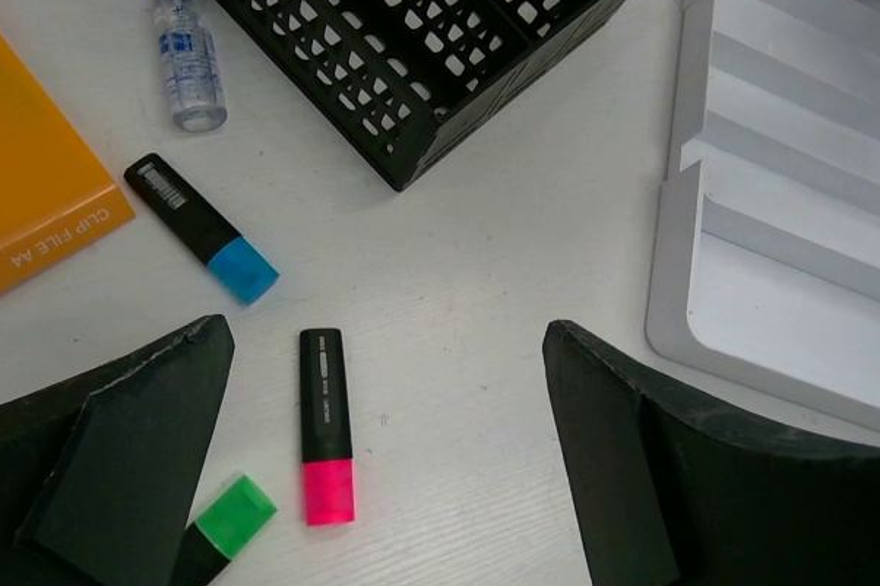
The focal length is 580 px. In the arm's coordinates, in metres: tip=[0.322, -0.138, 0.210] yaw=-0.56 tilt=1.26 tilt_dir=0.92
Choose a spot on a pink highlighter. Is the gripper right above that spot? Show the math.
Pink highlighter: at (323, 393)
Spot straight below the gripper: (306, 410)
Error right in the picture: about 0.009 m
Error up in the picture: about 0.009 m
Picture right, in the arm's axes = (cos(yaw), sin(yaw)) = (cos(-0.56), sin(-0.56)) = (0.847, -0.531)
Picture up, in the arm's axes = (-sin(yaw), cos(yaw)) = (0.531, 0.847)
Move = error right * picture right + error up * picture up = 0.009 * (0.847, -0.531) + 0.009 * (0.531, 0.847) = (0.012, 0.003) m
Goal = tip + move = (0.322, -0.138) + (0.012, 0.003) = (0.334, -0.135) m
Length of the move = sqrt(0.012^2 + 0.003^2) = 0.012 m
Lined up (within 0.02 m)? 0.012 < 0.02, so yes
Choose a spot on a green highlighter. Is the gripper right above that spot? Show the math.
Green highlighter: at (222, 531)
Spot straight below the gripper: (306, 410)
Error right in the picture: about -0.037 m
Error up in the picture: about -0.060 m
Picture right, in the arm's axes = (cos(yaw), sin(yaw)) = (cos(-0.56), sin(-0.56)) = (0.847, -0.531)
Picture up, in the arm's axes = (-sin(yaw), cos(yaw)) = (0.531, 0.847)
Move = error right * picture right + error up * picture up = -0.037 * (0.847, -0.531) + (-0.060) * (0.531, 0.847) = (-0.063, -0.031) m
Goal = tip + move = (0.322, -0.138) + (-0.063, -0.031) = (0.259, -0.169) m
Length of the move = sqrt((-0.063)^2 + (-0.031)^2) = 0.070 m
Lined up (within 0.02 m)? 0.070 >= 0.02, so no
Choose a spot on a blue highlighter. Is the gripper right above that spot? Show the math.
Blue highlighter: at (222, 250)
Spot straight below the gripper: (306, 410)
Error right in the picture: about -0.053 m
Error up in the picture: about 0.085 m
Picture right, in the arm's axes = (cos(yaw), sin(yaw)) = (cos(-0.56), sin(-0.56)) = (0.847, -0.531)
Picture up, in the arm's axes = (-sin(yaw), cos(yaw)) = (0.531, 0.847)
Move = error right * picture right + error up * picture up = -0.053 * (0.847, -0.531) + 0.085 * (0.531, 0.847) = (0.000, 0.100) m
Goal = tip + move = (0.322, -0.138) + (0.000, 0.100) = (0.322, -0.038) m
Length of the move = sqrt(0.000^2 + 0.100^2) = 0.100 m
Lined up (within 0.02 m)? 0.100 >= 0.02, so no
